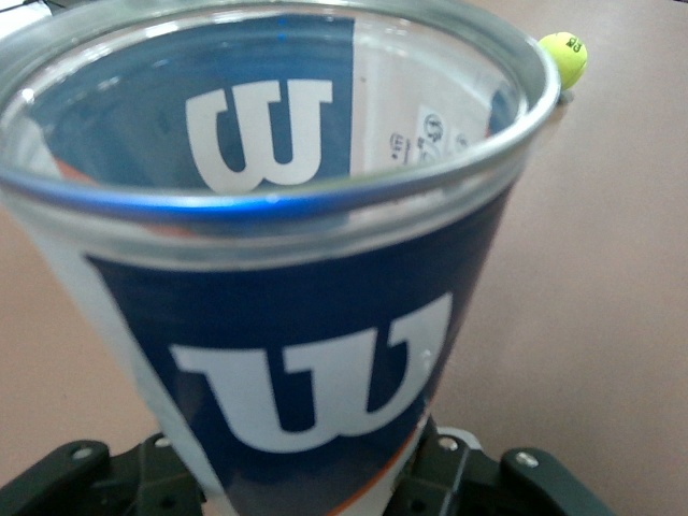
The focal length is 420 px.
How far apart are the point at (591,191) and the point at (356,433) in real space, point to point? [metres] Roughly is fine.
~0.39 metres.
I'd like the distance from the camera to the point at (671,412). [metres] Roughly is fine.
~0.25 metres.
How far are the point at (671,412) and the point at (632,486) from each other? [metres] Roughly is fine.
~0.06 metres.
From where this photo was taken, how far away is the point at (591,191)? [metres] Roughly is fine.
~0.38 metres.
